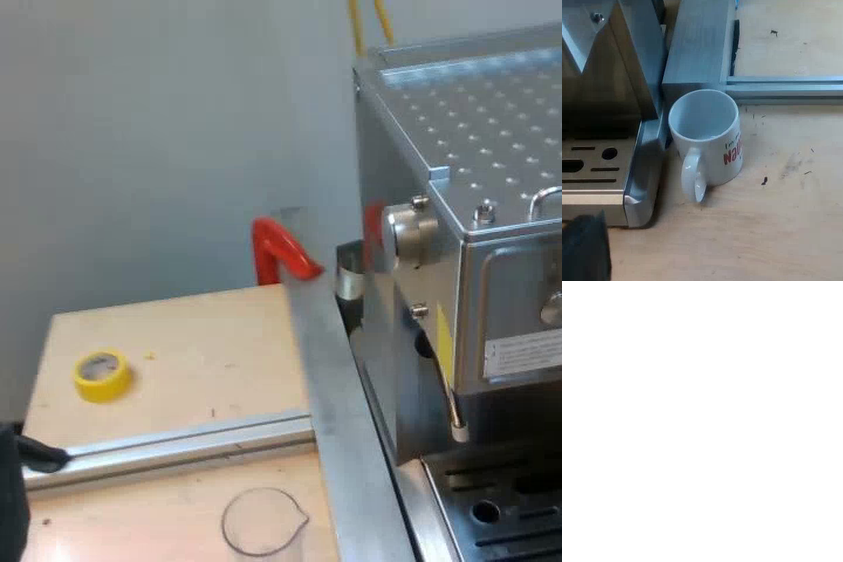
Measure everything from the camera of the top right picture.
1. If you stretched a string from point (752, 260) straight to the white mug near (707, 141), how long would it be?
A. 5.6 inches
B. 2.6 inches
A. 5.6 inches
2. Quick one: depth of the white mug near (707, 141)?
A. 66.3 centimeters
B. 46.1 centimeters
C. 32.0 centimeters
B. 46.1 centimeters
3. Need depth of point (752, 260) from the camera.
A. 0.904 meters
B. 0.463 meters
B. 0.463 meters
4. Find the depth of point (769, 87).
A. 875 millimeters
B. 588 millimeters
B. 588 millimeters
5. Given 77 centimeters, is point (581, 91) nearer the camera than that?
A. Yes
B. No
A. Yes
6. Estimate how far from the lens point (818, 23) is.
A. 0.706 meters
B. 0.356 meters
A. 0.706 meters
